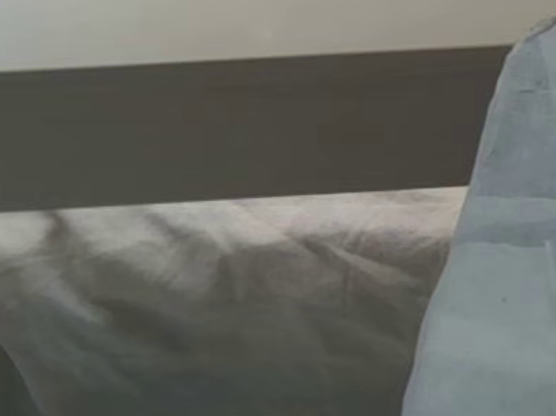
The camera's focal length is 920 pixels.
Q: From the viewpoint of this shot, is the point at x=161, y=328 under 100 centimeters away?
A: yes
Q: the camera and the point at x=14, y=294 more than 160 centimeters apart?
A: no
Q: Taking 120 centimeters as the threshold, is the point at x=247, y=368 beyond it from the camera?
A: no
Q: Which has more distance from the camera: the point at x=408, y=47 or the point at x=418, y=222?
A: the point at x=418, y=222
